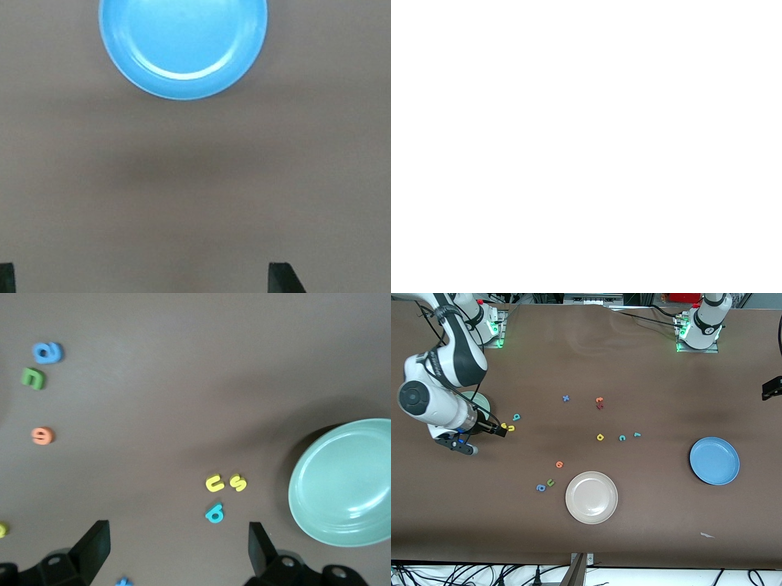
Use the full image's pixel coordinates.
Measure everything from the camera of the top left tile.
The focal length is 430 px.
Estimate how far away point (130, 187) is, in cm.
58.3
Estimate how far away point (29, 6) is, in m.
0.531
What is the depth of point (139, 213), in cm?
59.1
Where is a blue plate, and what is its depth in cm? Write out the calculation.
Pixel: (182, 14)
Opposite edges: (98, 14), (267, 14)
Size in pixels = 267 - 98 = 169 px
Actual size ≈ 19.9 cm
Distance from the camera = focal length × actual size / size in pixels = 430 × 19.9 / 169 = 50.6 cm
